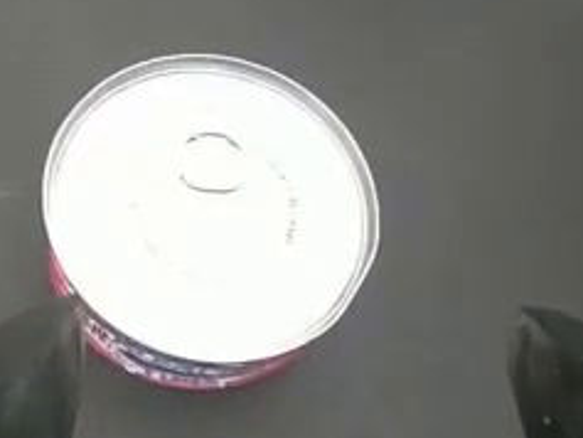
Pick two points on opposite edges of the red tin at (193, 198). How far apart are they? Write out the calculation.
Real size ≈ 8.5 cm
Opposite edges: (111, 75), (296, 351)
Size in the image = √((296 - 111)² + (351 - 75)²) = 332 px
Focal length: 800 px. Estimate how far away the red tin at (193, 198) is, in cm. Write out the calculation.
Depth = focal length · real size / size in the image = 800 · 8.5 / 332 = 20.5 cm
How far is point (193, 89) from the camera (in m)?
0.213
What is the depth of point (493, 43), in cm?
29.0
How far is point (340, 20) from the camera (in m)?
0.280
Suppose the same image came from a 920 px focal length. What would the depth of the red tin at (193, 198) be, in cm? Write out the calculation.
Depth = focal length · real size / size in the image = 920 · 8.5 / 332 = 23.6 cm
